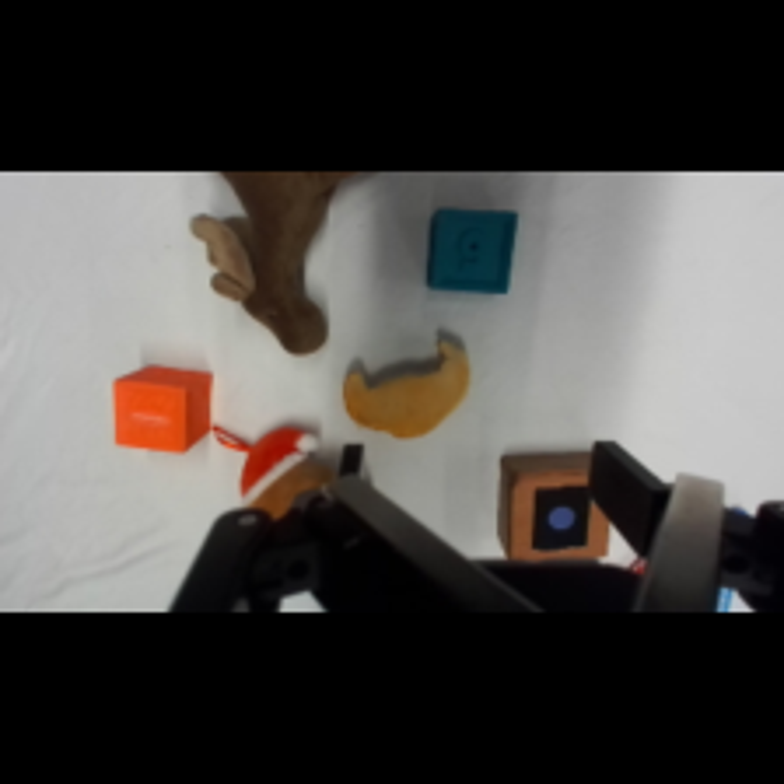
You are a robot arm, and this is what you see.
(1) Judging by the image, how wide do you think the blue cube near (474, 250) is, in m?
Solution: 0.060 m
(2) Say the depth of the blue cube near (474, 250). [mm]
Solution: 304 mm
